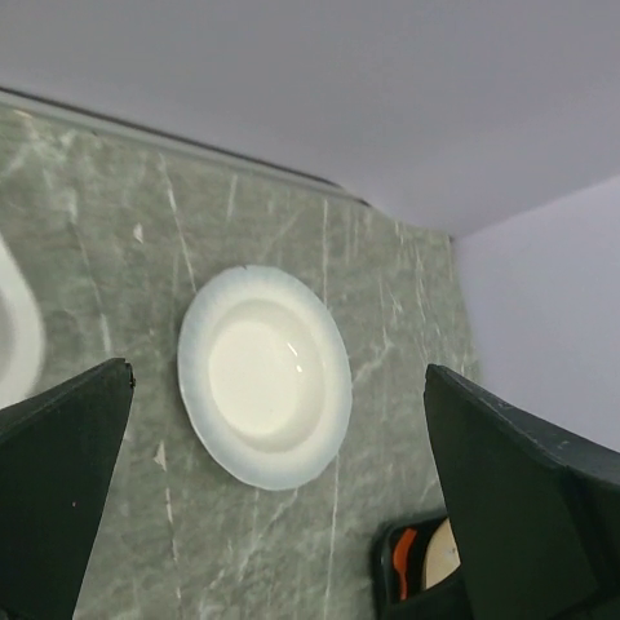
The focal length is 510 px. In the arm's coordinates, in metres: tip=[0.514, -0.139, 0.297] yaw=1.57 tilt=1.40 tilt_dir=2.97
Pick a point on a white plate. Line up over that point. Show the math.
White plate: at (264, 361)
Going straight down, the gripper lands at: (4, 469)
Offset right in the picture ≈ 0.207 m
Offset up in the picture ≈ 0.127 m
Picture right, in the arm's axes = (cos(yaw), sin(yaw)) = (cos(1.57), sin(1.57)) = (0.001, 1.000)
Picture up, in the arm's axes = (-sin(yaw), cos(yaw)) = (-1.000, 0.001)
Move = offset right × picture right + offset up × picture up = 0.207 × (0.001, 1.000) + 0.127 × (-1.000, 0.001) = (-0.127, 0.207) m
Target = tip + move = (0.514, -0.139) + (-0.127, 0.207) = (0.387, 0.068) m
Length of the move = √((-0.127)² + 0.207²) = 0.243 m
Lined up already (within 0.02 m)? 0.243 ≥ 0.02, so no
